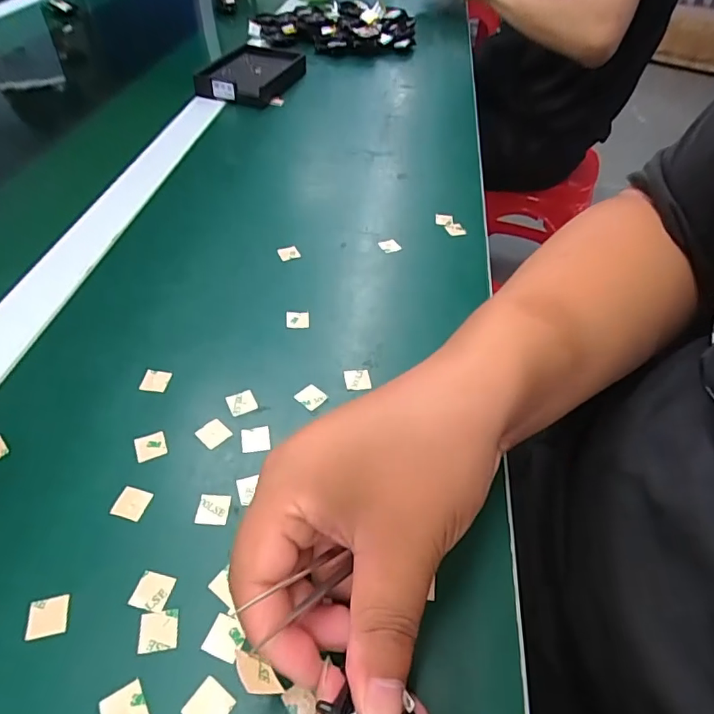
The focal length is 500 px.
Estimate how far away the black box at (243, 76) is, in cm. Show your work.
Edge pixels: (202, 69), (295, 83)
Real span ≈ 11.9 cm
Span in the image = √((295 - 202)² + (83 - 69)²) = 94 px
Depth = focal length · real span / span in the image = 500 · 11.9 / 94 = 63.3 cm
